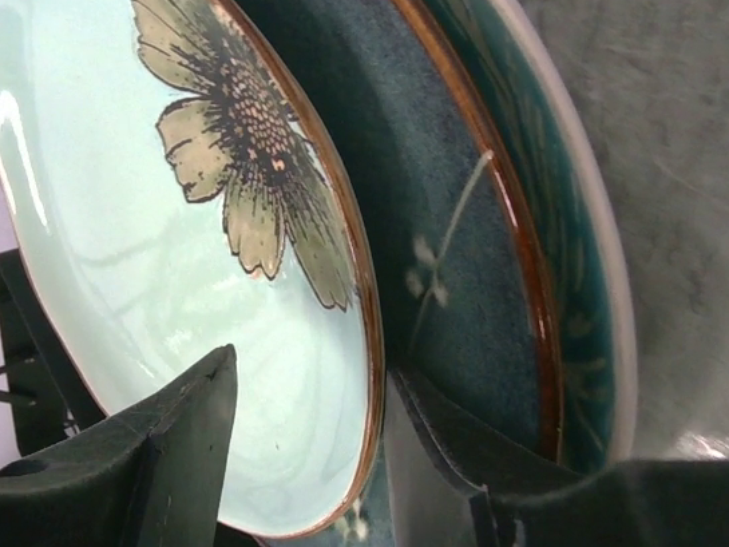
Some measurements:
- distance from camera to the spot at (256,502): 0.19 m
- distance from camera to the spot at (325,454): 0.17 m
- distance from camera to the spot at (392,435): 0.11 m
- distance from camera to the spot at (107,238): 0.21 m
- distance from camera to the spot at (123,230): 0.21 m
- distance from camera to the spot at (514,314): 0.11 m
